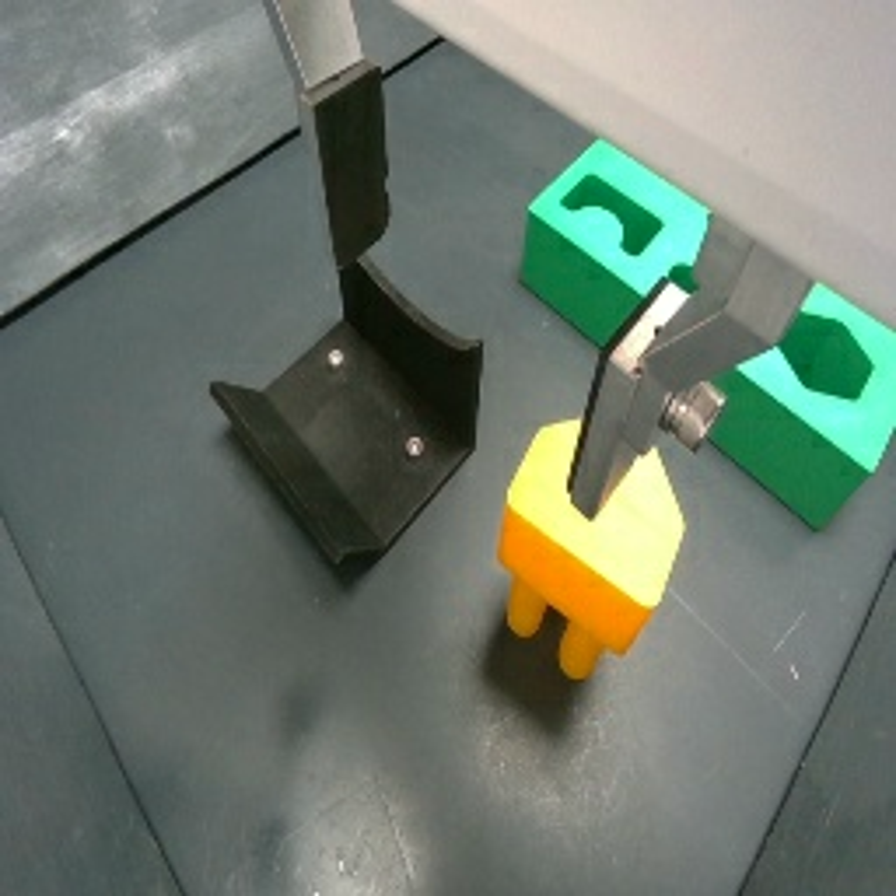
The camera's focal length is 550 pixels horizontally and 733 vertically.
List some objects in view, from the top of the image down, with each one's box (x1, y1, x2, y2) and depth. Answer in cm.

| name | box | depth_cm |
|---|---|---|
| green plastic block | [522, 140, 707, 346] | 35.7 |
| green plastic block | [710, 287, 896, 528] | 29.3 |

